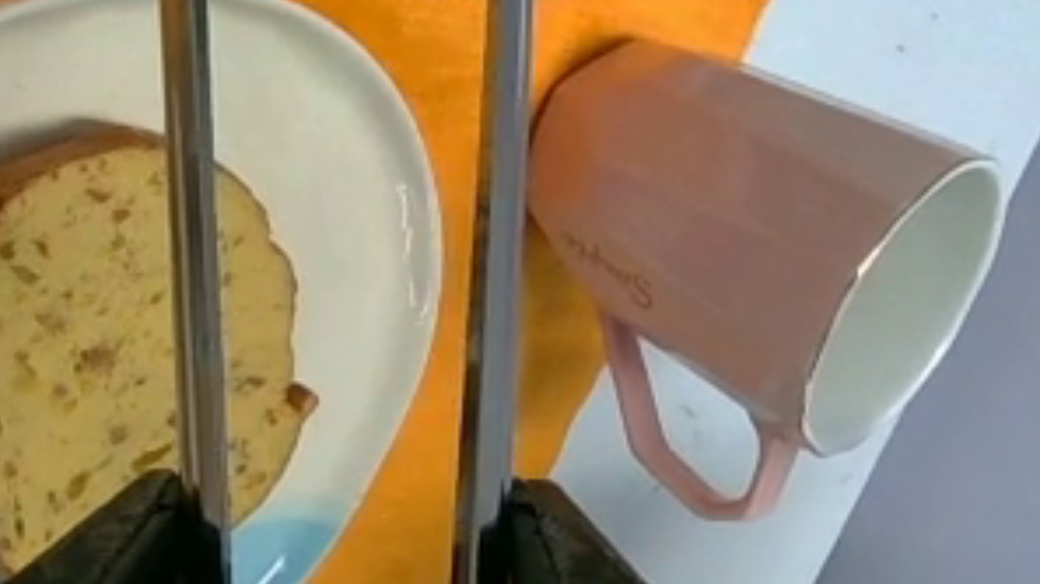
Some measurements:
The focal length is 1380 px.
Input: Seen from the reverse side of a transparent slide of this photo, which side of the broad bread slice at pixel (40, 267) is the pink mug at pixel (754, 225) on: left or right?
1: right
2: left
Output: 2
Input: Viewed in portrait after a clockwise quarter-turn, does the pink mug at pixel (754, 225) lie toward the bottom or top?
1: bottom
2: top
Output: 1
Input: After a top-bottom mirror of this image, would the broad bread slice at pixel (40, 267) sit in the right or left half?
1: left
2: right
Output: 1
